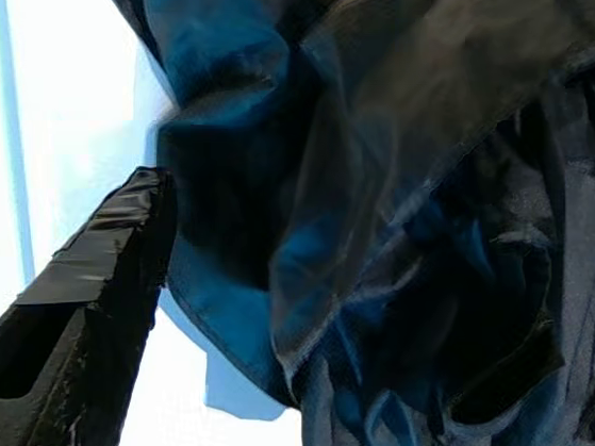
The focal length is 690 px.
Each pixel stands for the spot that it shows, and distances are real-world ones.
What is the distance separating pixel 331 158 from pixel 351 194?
11mm

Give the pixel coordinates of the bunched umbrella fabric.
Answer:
[447,168]

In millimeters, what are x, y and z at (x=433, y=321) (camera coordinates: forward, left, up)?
(161, -33, -24)

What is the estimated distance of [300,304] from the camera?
0.488 feet

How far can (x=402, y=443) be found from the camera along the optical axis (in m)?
0.176

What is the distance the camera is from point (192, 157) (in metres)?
0.162

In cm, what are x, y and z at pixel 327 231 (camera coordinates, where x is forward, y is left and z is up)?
(14.2, -0.7, -0.2)

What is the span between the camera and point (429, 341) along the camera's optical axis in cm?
16.2

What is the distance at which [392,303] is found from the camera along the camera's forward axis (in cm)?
16.1

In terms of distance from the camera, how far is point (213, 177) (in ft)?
0.540

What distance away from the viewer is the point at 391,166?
0.385 feet

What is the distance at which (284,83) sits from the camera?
0.516 ft
